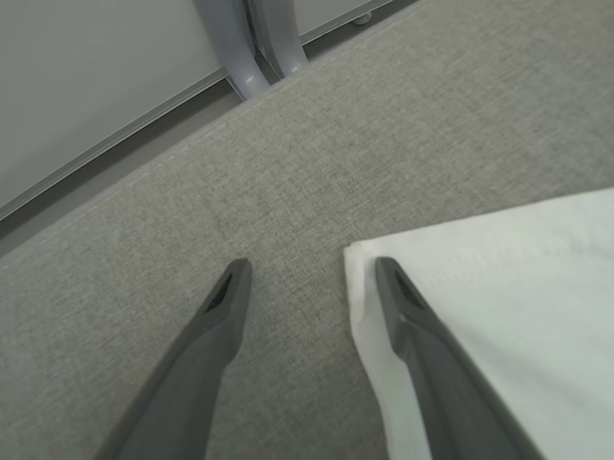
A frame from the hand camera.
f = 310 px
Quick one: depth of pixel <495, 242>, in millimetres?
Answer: 90 millimetres
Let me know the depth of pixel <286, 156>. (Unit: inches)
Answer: 4.3 inches
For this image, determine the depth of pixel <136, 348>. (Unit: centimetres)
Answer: 9.2 centimetres
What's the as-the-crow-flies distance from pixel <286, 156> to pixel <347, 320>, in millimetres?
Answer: 58 millimetres
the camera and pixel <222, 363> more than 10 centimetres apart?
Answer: no
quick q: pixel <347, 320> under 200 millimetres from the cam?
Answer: yes
